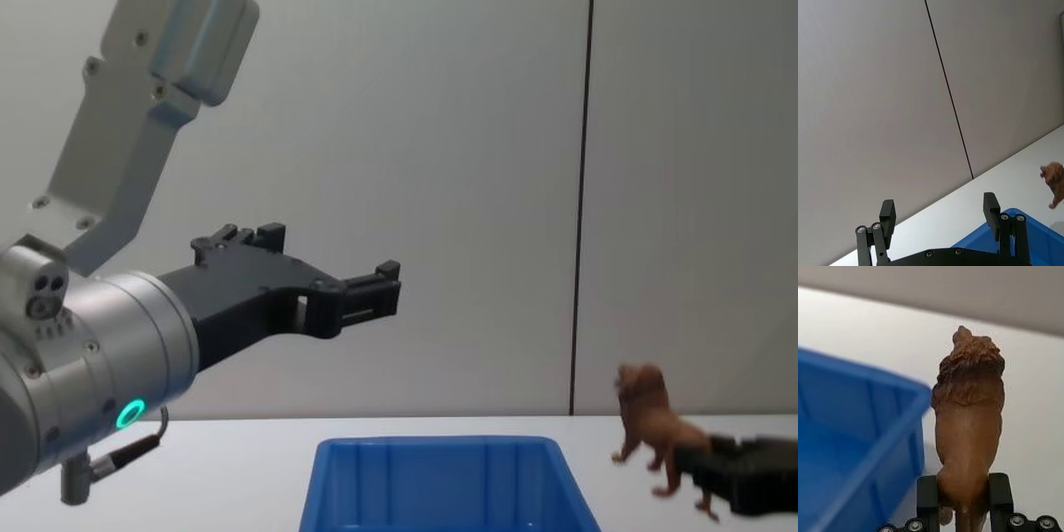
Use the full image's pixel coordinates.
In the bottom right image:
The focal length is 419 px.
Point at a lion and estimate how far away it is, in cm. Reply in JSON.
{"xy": [968, 420], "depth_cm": 16.6}
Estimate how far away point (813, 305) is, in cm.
54.3
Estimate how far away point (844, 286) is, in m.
0.563
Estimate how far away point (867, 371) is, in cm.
30.6
